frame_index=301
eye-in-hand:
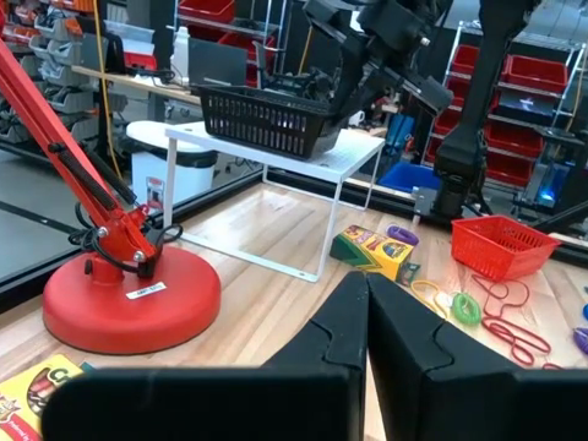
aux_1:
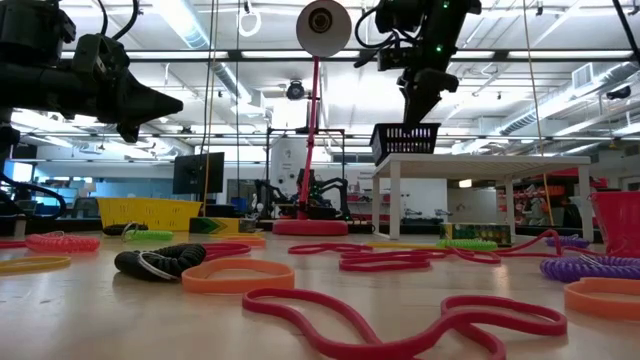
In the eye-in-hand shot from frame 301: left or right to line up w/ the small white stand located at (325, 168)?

Left

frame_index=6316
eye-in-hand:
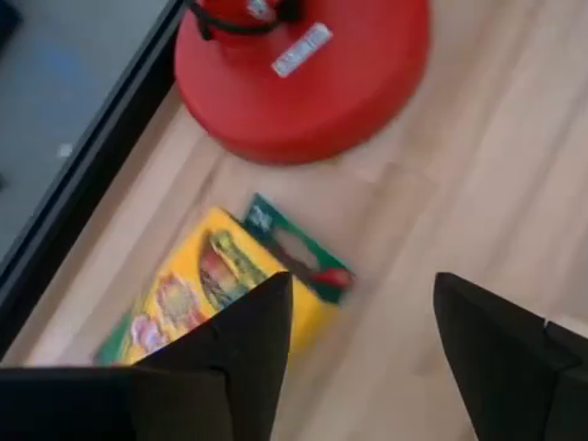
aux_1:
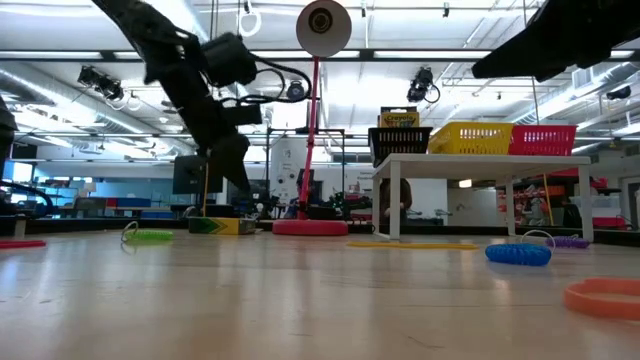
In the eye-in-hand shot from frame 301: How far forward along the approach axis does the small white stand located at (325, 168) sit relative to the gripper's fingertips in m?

0.322 m

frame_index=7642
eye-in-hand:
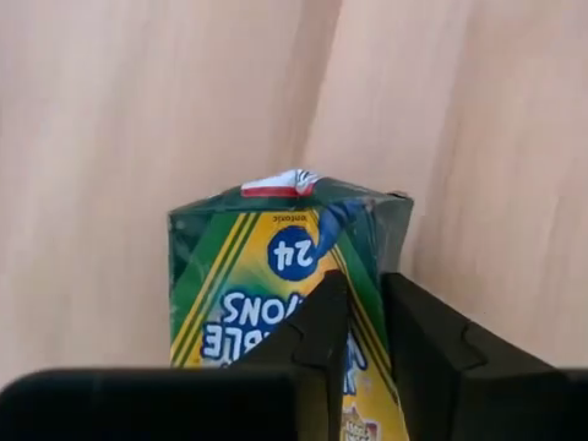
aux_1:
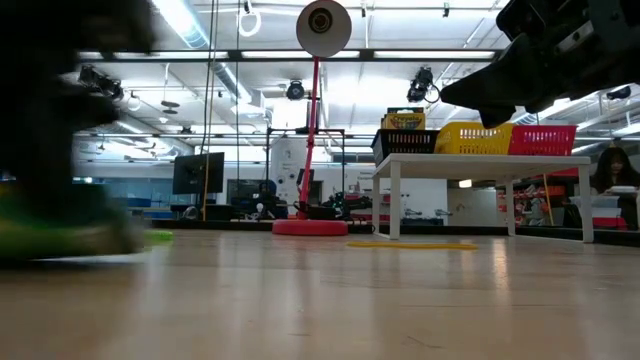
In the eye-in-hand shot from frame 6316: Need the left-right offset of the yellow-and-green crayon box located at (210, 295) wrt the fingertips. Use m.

0.065 m left

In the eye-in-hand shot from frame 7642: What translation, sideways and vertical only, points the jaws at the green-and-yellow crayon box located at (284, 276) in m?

0.021 m left, 0.009 m up

